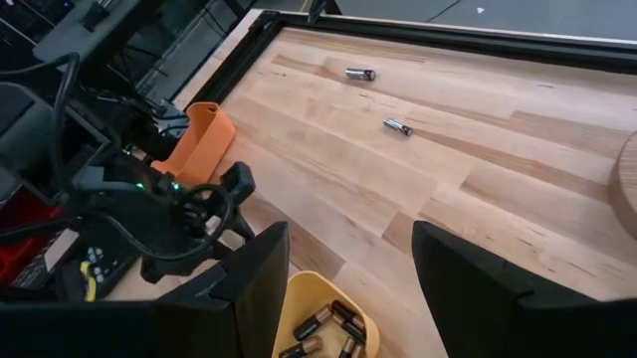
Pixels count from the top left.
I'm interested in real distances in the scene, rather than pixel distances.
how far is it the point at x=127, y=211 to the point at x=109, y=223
0.015 m
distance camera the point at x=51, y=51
1.006 m
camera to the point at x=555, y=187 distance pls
0.310 m
